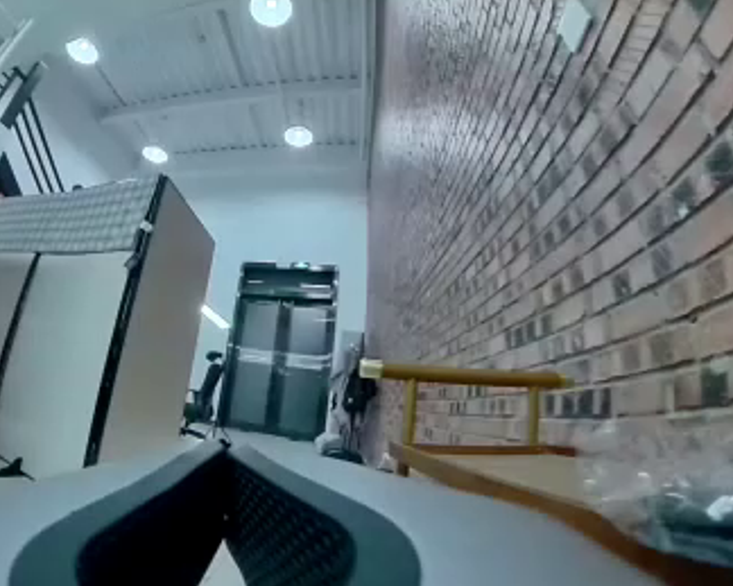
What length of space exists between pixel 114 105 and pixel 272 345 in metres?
5.865

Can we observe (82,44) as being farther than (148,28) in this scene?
No

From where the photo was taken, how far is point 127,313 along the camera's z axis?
4.337 feet

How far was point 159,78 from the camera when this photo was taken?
15.337 feet

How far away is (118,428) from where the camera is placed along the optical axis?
126.6cm

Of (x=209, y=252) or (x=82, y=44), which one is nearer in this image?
(x=209, y=252)

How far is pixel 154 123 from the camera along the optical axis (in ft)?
18.127

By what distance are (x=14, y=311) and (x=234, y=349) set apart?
475.6 cm

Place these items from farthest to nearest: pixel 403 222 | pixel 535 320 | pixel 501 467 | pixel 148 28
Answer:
1. pixel 148 28
2. pixel 403 222
3. pixel 535 320
4. pixel 501 467

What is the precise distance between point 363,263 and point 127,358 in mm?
5294

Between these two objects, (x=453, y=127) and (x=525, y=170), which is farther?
(x=453, y=127)

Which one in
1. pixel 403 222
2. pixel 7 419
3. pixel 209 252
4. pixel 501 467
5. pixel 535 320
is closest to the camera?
pixel 501 467

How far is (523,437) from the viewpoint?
0.834 m

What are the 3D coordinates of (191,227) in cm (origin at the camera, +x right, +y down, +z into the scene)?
(-108.2, -42.0, 191.8)

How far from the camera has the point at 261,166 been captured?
22.700ft

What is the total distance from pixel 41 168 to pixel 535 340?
526.3 cm

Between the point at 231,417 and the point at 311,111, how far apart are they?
5916 mm

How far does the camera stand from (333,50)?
4943mm

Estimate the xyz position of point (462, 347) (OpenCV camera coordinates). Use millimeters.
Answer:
(370, 205, 1371)

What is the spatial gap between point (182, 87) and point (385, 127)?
416.9 centimetres

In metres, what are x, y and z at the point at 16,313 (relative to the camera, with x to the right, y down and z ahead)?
(-1.950, 0.164, 1.260)

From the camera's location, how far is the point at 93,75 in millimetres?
4067

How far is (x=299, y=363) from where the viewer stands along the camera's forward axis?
5.999 meters
